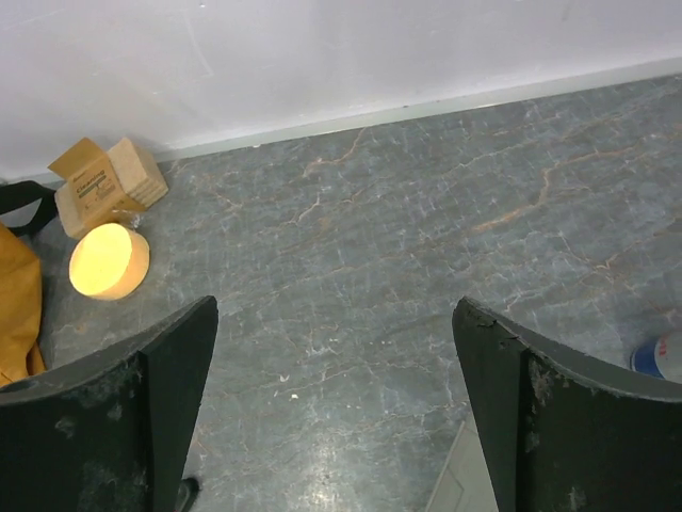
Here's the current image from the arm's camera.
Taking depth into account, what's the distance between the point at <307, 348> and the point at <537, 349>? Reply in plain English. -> In the real scene, the point at <307, 348> and the point at <537, 349> are separated by 40.6 centimeters, point to point.
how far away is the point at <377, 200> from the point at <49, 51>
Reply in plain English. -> The actual distance between the point at <49, 51> and the point at <377, 200> is close to 44.2 centimeters.
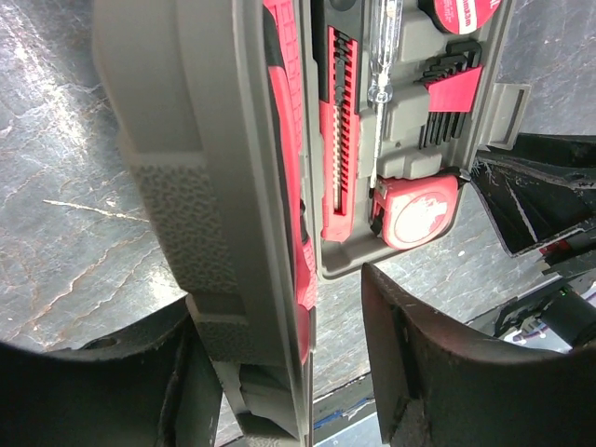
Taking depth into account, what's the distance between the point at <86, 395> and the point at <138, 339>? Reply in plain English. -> In the real scene, the point at <86, 395> and the point at <138, 339> are separated by 2.4 centimeters, point to point.
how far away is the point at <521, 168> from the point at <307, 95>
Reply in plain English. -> The actual distance between the point at <307, 95> and the point at <521, 168> is close to 14.2 centimeters.
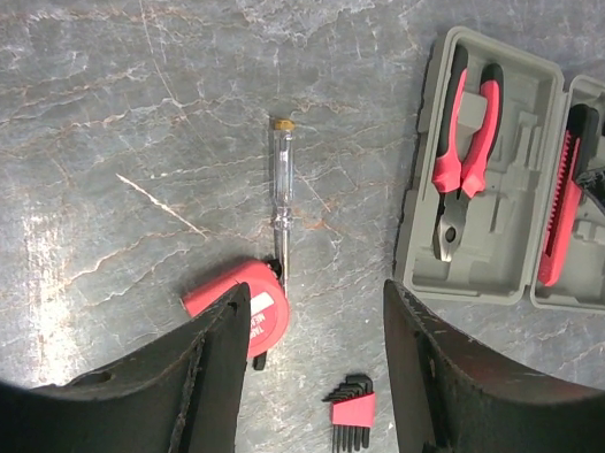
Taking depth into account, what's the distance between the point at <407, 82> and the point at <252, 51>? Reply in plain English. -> In the real scene, the point at <407, 82> and the point at <252, 51> are separated by 12.0 centimeters, point to point.
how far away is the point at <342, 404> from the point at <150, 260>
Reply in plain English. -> The actual distance between the point at <150, 260> and the point at <342, 404> is close to 18.0 centimeters.
